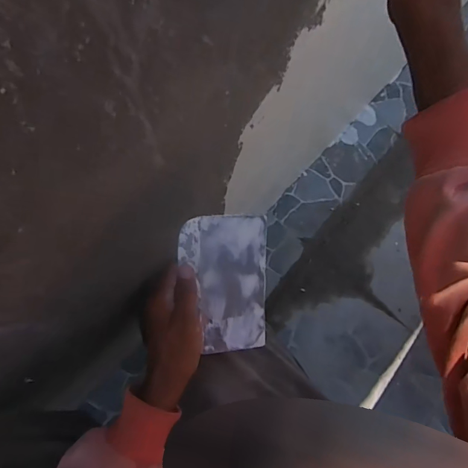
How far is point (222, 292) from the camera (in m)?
0.400
